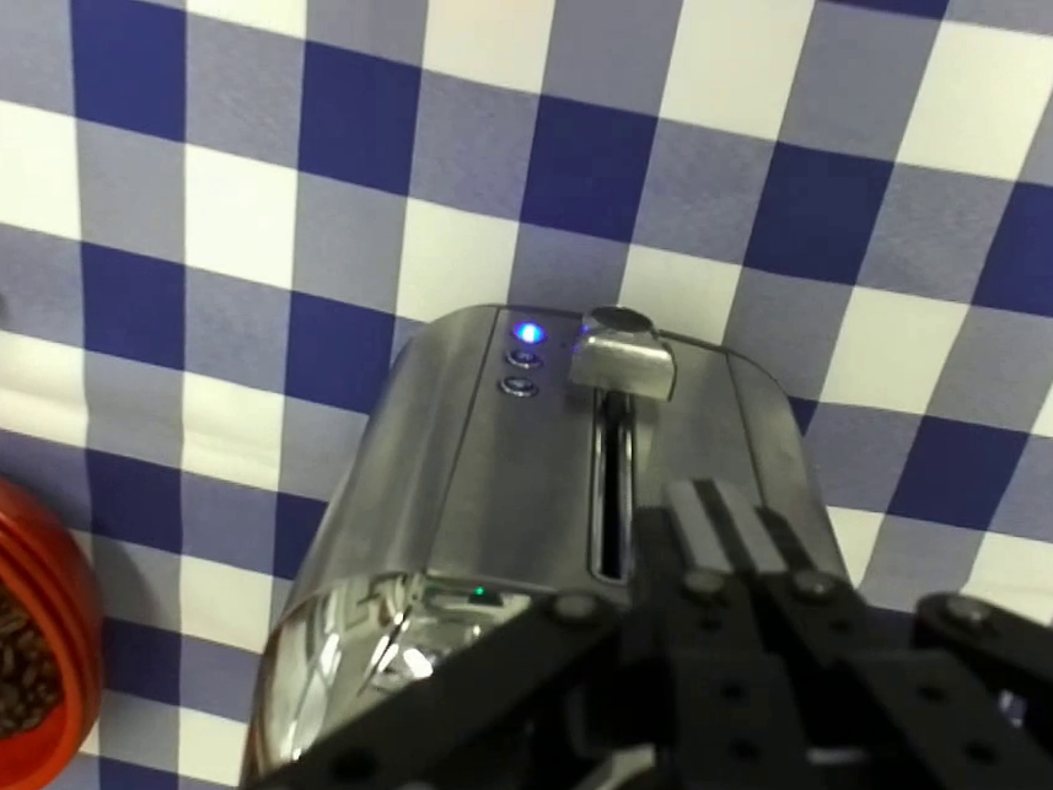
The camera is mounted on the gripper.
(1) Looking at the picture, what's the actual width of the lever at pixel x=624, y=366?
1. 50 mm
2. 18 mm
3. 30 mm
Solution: 3.
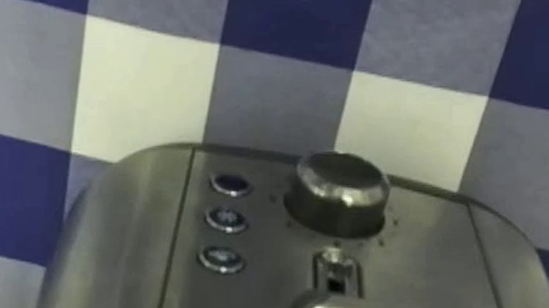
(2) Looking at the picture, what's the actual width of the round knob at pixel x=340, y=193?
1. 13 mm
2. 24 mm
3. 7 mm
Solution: 2.
